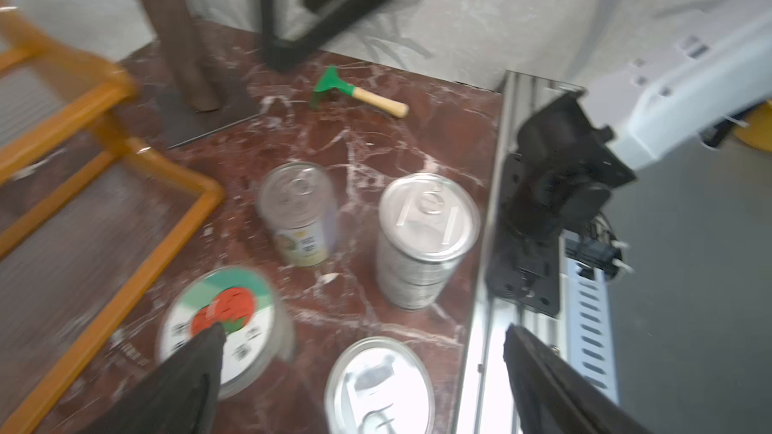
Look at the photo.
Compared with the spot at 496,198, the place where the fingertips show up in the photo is lower.
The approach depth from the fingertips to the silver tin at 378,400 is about 5.6 centimeters.
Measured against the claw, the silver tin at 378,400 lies right.
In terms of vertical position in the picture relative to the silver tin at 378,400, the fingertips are further up.
